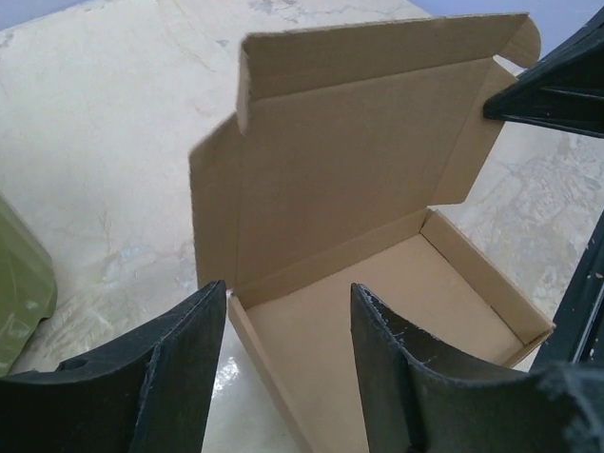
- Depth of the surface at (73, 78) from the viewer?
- 0.438 meters
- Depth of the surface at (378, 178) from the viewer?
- 0.253 meters
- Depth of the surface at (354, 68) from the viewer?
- 0.177 meters
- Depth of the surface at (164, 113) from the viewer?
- 0.430 meters
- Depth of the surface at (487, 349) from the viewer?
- 0.283 meters
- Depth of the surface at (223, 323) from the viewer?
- 0.141 meters
